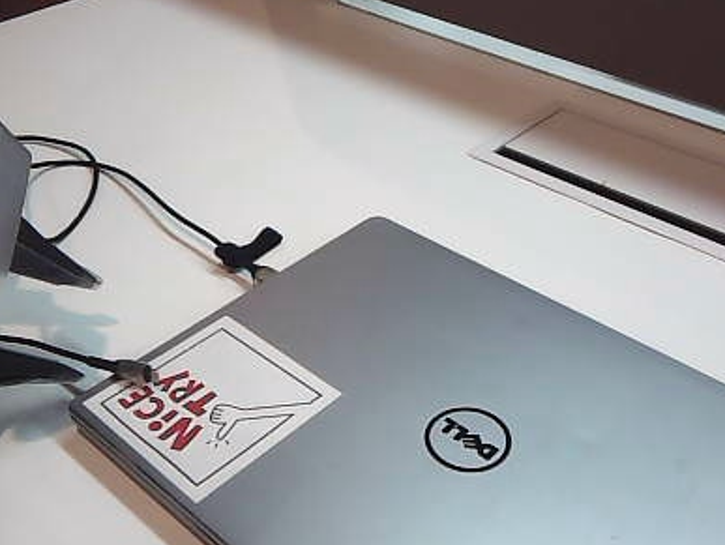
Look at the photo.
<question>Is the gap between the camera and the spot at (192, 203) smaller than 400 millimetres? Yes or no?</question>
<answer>No</answer>
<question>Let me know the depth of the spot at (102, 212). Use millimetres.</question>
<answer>588 millimetres</answer>
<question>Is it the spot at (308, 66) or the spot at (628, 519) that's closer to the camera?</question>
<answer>The spot at (628, 519)</answer>
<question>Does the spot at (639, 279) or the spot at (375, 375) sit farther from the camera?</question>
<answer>The spot at (639, 279)</answer>
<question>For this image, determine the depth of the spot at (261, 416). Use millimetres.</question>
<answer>404 millimetres</answer>
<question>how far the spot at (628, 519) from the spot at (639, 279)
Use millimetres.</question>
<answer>202 millimetres</answer>
